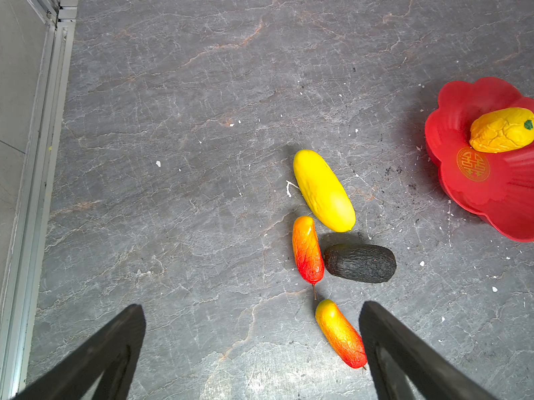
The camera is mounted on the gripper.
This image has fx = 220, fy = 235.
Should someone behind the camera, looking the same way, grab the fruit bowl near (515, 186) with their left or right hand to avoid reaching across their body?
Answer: right
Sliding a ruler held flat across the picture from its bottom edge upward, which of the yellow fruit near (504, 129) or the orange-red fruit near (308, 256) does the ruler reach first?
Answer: the orange-red fruit
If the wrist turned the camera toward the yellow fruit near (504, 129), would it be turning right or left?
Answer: right
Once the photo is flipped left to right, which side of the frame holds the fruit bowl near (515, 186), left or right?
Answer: left
